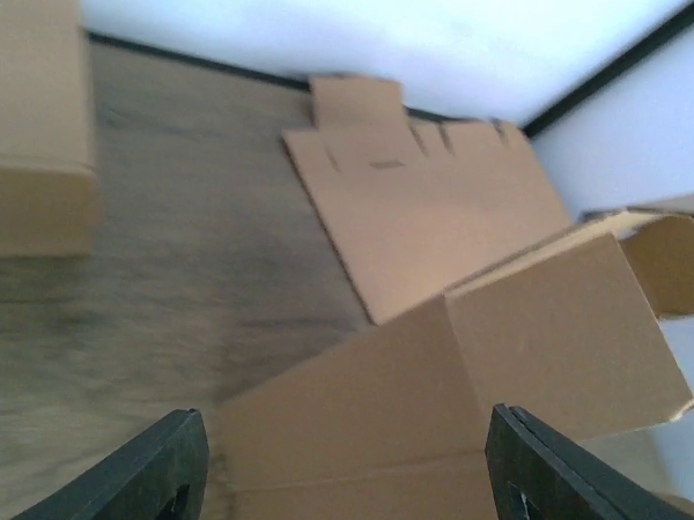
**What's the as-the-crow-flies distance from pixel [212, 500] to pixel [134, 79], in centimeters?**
Approximately 39.4 cm.

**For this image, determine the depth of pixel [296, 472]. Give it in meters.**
I'd estimate 0.260 m.

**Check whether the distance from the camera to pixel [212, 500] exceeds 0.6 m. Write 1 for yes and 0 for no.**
0

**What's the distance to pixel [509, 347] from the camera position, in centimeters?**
About 15.2 cm.

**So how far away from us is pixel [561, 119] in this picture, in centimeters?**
Maybe 88.8 cm.

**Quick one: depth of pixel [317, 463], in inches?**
Maybe 9.5 in.

